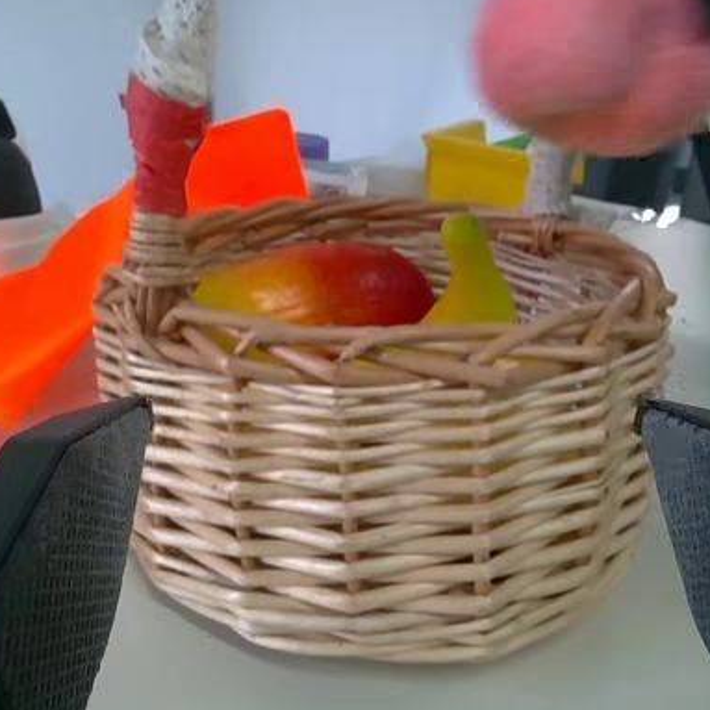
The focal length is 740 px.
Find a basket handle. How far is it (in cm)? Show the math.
Position in the image: (167, 101)
Endpoints: (129, 117), (204, 129)
Apparent size = √((204 − 129)² + (129 − 117)²) = 76 px
Real size ≈ 1.9 cm
Depth = focal length × real size ÷ apparent size = 740 × 1.9 ÷ 76 = 18.5 cm
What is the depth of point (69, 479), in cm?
7.5
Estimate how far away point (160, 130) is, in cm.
18.5
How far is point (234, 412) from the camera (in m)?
0.186
